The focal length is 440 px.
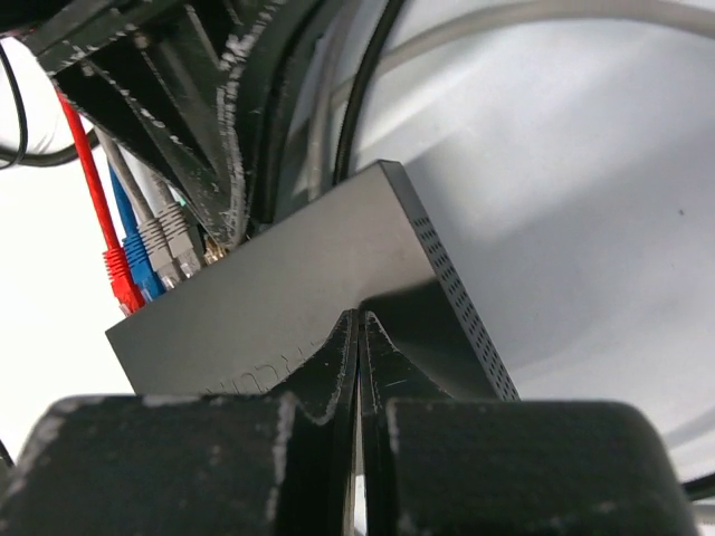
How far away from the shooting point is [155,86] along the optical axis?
0.125 metres

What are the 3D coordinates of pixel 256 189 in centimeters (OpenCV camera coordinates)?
(-3.6, -2.8, 15.0)

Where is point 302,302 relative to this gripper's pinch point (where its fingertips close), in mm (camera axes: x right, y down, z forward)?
(-21, -5, 15)

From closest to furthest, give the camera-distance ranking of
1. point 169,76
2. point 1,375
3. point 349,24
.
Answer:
point 169,76 < point 349,24 < point 1,375

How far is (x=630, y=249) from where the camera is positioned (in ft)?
0.505

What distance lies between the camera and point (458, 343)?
0.146m

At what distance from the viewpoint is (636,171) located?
0.489 ft

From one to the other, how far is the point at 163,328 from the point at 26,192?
0.143m

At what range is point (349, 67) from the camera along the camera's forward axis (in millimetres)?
173

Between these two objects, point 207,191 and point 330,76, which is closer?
point 207,191

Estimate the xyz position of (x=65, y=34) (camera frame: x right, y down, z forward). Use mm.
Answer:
(-76, -60, 110)

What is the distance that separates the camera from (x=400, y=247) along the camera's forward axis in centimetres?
14.6

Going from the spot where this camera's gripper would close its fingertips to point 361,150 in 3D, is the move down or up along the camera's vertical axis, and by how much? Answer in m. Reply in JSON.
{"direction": "up", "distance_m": 0.067}

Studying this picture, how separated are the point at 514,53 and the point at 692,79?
0.056 meters

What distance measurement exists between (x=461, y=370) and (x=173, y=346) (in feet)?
0.414

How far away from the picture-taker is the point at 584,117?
151mm

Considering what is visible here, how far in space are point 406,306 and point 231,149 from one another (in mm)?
75

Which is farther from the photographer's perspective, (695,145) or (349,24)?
(349,24)

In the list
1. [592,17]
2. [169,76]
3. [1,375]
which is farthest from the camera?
[1,375]

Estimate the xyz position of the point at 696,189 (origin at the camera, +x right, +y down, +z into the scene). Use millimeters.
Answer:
(112, -28, 145)

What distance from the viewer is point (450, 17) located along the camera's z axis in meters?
0.158

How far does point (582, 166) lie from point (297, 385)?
12.9 centimetres

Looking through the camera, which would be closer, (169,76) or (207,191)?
(169,76)

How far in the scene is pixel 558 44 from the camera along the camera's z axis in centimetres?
14.9

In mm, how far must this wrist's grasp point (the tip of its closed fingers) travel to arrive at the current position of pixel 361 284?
13

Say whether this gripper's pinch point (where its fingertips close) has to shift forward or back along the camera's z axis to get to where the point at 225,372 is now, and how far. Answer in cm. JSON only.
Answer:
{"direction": "forward", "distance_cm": 3.6}
